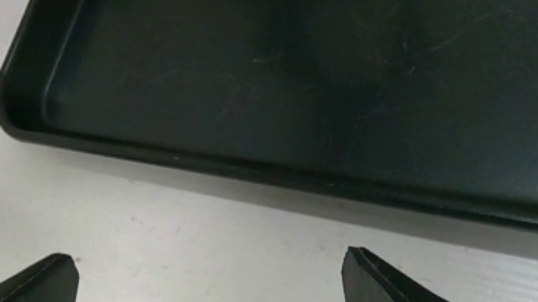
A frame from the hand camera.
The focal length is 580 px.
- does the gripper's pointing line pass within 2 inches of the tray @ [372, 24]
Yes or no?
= no
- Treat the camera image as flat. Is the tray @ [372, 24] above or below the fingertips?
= above
